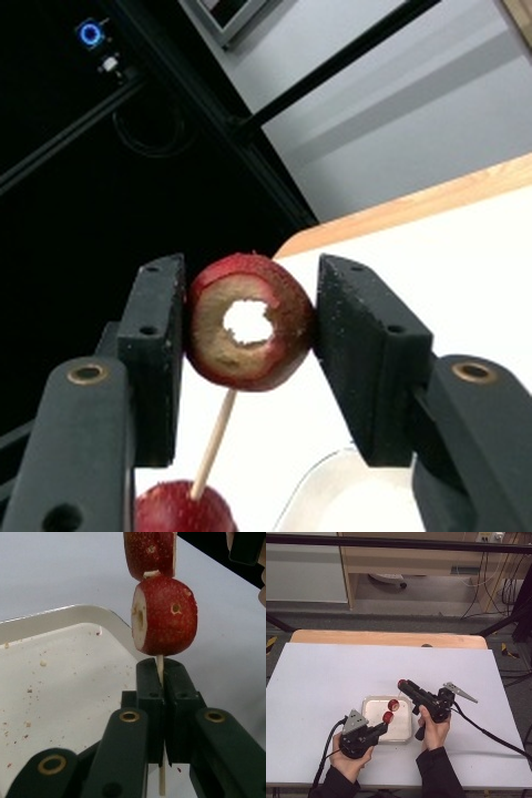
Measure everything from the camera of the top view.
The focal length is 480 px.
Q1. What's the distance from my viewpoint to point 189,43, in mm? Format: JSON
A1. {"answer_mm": 1452}

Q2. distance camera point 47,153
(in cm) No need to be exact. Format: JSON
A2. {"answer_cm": 118}

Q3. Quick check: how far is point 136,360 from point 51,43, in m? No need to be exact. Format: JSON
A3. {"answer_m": 1.44}

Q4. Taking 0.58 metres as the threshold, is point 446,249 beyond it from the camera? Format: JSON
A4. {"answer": false}

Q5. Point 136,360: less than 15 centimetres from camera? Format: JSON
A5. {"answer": true}

